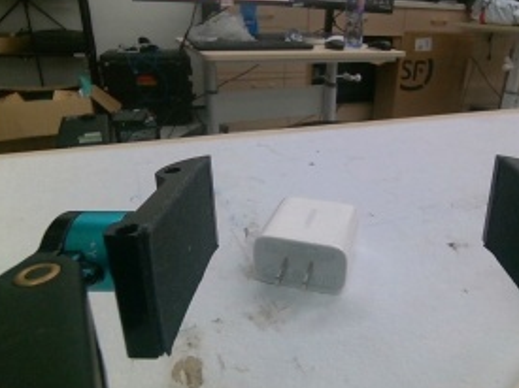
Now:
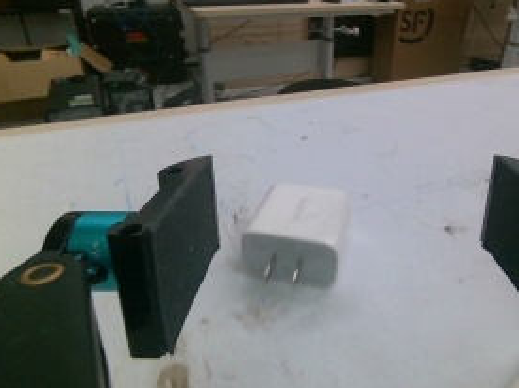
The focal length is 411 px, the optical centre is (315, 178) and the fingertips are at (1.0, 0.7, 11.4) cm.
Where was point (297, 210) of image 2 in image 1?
[307, 219]
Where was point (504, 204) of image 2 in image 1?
[507, 204]
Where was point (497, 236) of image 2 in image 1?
[499, 236]
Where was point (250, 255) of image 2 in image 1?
[262, 260]
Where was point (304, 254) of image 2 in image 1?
[314, 258]
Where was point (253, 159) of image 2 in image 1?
[263, 181]
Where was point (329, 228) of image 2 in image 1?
[338, 235]
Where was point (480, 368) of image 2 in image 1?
[486, 367]
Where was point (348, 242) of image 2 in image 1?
[356, 253]
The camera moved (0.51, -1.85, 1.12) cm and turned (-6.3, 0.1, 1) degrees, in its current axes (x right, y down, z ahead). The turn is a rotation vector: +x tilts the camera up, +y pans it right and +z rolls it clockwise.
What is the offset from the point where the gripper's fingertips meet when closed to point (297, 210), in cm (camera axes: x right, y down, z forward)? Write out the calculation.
In image 1: (307, 219)
Lens distortion: small
Corrected for the turn = (307, 219) rotated by (6.3, -0.1, -1) degrees = (307, 174)
Parallax in y = 174 - 210 = -36 px
Pixels from centre = 174 - 178 = -4 px
Depth = (focal length * move down - pixels from centre * move ahead) / parallax = (411 * (-1.85) - (-4) * 1.12) / (-36) = (-760.35 - (-4.48)) / (-36) = -755.87 / (-36) = 21.0 cm
Right of the camera = (x - centre x) * depth / focal length = (297 - 315) * 21.0 / 411 = -0.9 cm
Down from the camera = (y - centre y) * depth / focal length = (210 - 178) * 21.0 / 411 = 1.6 cm
From the fingertips = (right, down, depth) - fingertips = (-0.9, 1.6, 21.0) - (1.0, 0.7, 11.4) = (-1.9, 0.9, 9.6) cm
Between the fingers? no
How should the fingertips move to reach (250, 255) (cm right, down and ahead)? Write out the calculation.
In image 1: (262, 260)
Lens distortion: small
Corrected for the turn = (262, 260) rotated by (6.3, -0.1, -1) degrees = (263, 215)
Parallax in y = 215 - 255 = -40 px
Pixels from centre = 215 - 178 = 37 px
Depth = (focal length * move down - pixels from centre * move ahead) / parallax = (411 * (-1.85) - 37 * 1.12) / (-40) = (-760.35 - 41.44) / (-40) = -801.79 / (-40) = 20.0 cm
Right of the camera = (x - centre x) * depth / focal length = (250 - 315) * 20.0 / 411 = -3.2 cm
Down from the camera = (y - centre y) * depth / focal length = (255 - 178) * 20.0 / 411 = 3.7 cm
From the fingertips = (right, down, depth) - fingertips = (-3.2, 3.7, 20.0) - (1.0, 0.7, 11.4) = (-4.2, 3.0, 8.6) cm
Between the fingers? no
